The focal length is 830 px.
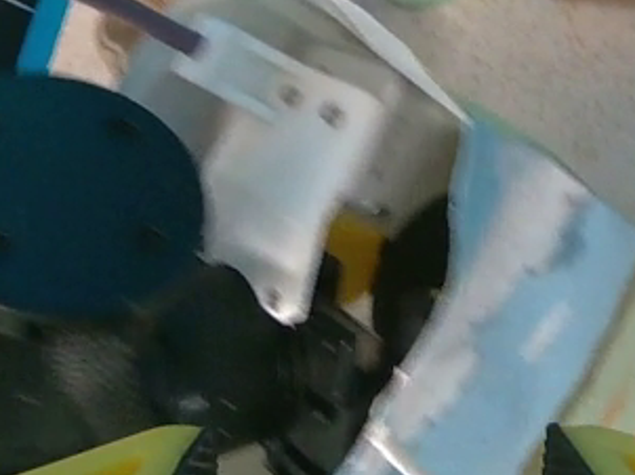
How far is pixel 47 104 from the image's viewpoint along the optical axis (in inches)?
6.40

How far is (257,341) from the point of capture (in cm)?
23.9

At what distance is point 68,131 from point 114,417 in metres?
0.057

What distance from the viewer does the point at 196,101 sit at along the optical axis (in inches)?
9.75

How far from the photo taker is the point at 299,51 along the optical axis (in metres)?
0.241

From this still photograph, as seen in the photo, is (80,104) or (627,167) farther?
(627,167)

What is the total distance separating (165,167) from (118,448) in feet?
0.289

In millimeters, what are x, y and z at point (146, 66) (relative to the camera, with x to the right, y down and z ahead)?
(-53, -53, 255)

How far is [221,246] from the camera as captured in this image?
0.255 m

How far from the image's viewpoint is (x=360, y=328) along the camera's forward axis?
0.753ft

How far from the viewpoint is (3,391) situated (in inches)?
5.99

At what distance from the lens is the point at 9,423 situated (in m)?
0.161

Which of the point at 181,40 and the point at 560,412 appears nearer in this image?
the point at 181,40

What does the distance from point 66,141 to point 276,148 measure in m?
0.084

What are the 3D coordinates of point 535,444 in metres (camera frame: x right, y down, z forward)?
(0.071, 0.067, 0.269)

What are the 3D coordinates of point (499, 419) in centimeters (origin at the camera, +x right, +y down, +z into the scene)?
(5.5, 5.4, 25.1)

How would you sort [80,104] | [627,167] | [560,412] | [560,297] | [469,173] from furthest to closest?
[627,167] → [560,412] → [560,297] → [469,173] → [80,104]

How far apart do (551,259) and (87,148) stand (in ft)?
0.465

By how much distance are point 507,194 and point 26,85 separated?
0.128 meters

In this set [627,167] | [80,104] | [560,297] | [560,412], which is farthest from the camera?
[627,167]

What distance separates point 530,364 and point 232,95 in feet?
0.396

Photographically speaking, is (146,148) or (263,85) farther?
(263,85)

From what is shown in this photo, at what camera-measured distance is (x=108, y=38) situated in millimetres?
580
